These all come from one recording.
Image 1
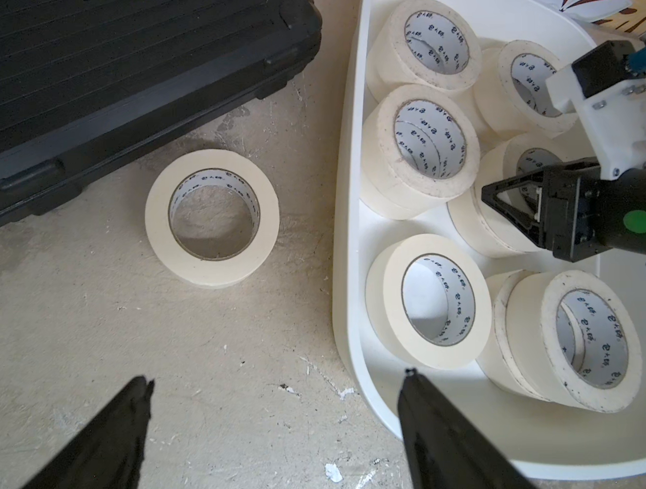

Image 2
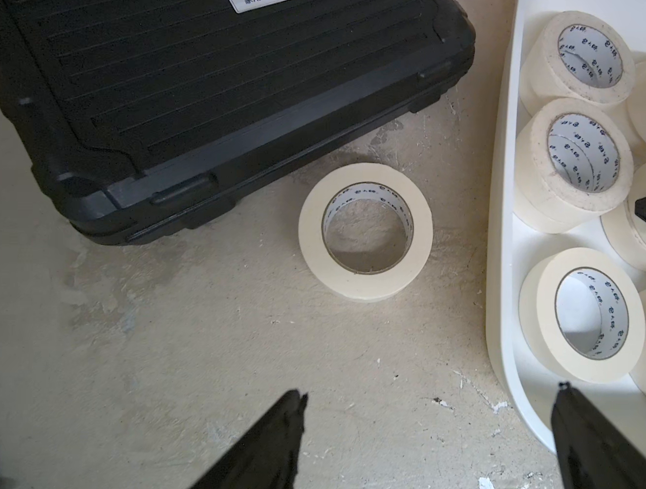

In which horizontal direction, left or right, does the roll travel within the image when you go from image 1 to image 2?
right
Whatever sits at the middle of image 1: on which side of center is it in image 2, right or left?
right
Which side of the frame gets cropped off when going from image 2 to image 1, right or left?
left
